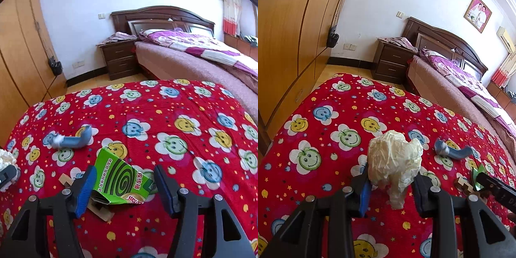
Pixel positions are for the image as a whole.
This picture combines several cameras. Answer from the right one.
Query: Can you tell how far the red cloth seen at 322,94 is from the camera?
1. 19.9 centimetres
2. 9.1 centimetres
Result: 1
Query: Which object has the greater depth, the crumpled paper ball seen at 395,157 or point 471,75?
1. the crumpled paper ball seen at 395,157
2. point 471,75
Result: 2
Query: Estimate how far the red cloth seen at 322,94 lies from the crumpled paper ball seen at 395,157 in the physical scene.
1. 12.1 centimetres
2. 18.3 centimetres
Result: 2
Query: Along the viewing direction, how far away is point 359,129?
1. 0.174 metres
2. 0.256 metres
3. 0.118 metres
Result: 1
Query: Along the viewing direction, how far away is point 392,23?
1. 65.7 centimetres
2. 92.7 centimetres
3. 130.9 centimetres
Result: 3
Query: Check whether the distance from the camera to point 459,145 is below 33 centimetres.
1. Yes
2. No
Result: 1
